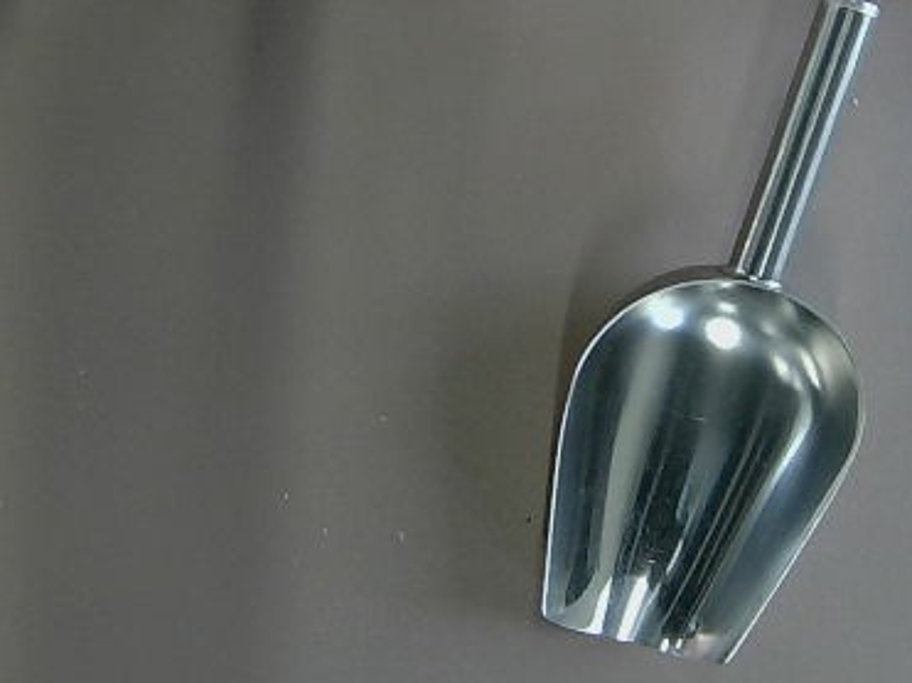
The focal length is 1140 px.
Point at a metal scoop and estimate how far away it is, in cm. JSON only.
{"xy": [709, 433], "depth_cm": 38.6}
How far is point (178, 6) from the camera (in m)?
0.392
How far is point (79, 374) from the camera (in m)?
0.396
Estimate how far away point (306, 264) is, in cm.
39.9
